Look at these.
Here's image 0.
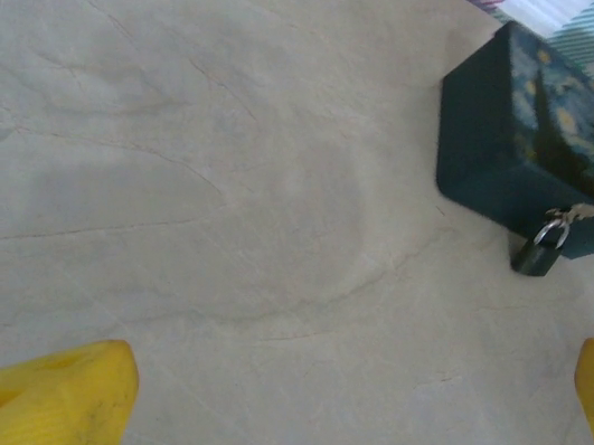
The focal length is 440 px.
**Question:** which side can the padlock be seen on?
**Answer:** right

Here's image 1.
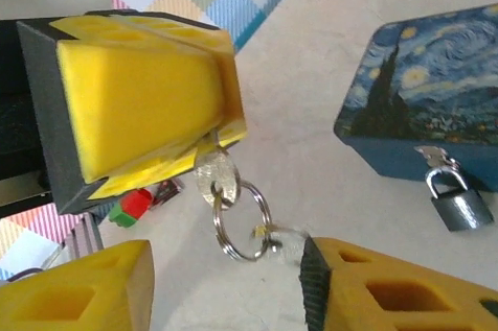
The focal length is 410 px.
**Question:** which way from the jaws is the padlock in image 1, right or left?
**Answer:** right

